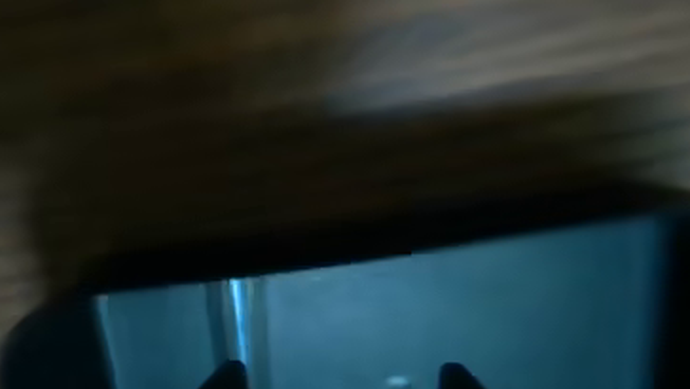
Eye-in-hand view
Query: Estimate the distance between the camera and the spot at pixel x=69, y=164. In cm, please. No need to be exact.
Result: Roughly 15 cm
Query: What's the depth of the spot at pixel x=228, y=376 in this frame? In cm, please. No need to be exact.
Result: Roughly 9 cm
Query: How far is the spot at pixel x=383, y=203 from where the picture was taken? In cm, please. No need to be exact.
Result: Roughly 16 cm
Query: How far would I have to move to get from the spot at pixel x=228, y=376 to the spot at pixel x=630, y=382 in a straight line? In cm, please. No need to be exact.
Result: Roughly 15 cm
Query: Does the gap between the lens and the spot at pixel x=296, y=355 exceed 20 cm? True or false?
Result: False
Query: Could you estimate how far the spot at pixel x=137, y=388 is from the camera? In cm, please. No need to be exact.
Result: Roughly 17 cm
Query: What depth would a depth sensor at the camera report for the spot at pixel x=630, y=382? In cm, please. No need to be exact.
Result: Roughly 19 cm
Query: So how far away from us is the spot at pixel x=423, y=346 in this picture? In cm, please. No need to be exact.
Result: Roughly 18 cm
